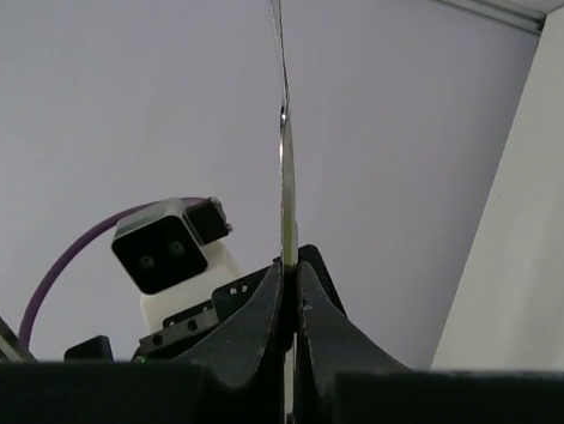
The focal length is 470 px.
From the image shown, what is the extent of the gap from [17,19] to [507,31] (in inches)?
31.88

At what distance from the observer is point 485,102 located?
784 millimetres

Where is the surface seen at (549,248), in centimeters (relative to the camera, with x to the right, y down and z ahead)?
(32.2, 4.4, 54.9)

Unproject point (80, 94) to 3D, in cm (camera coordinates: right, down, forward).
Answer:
(-33.2, -19.5, 78.3)

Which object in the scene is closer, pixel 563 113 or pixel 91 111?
pixel 563 113

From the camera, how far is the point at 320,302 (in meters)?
0.107

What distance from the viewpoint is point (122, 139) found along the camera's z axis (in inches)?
31.21

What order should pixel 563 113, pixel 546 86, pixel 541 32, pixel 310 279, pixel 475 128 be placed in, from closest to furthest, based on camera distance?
pixel 310 279, pixel 563 113, pixel 546 86, pixel 541 32, pixel 475 128

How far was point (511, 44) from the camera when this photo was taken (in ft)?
2.527

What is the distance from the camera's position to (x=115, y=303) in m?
0.830

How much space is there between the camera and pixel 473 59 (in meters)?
0.774

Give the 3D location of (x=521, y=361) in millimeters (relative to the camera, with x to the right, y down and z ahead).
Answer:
(283, 176, 541)

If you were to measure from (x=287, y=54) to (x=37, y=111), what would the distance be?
1.395 ft

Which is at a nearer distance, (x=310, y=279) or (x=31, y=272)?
(x=310, y=279)

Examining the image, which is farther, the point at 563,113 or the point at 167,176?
the point at 167,176

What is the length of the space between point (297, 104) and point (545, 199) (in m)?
0.405

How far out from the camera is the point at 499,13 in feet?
2.468

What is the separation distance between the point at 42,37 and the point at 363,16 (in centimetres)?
52.7

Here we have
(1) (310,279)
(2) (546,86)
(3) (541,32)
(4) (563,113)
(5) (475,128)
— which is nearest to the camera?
(1) (310,279)

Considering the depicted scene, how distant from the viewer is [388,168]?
79.9cm

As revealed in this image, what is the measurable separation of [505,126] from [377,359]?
82.2 centimetres

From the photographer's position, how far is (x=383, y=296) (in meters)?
0.829

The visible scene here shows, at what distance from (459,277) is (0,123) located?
826mm
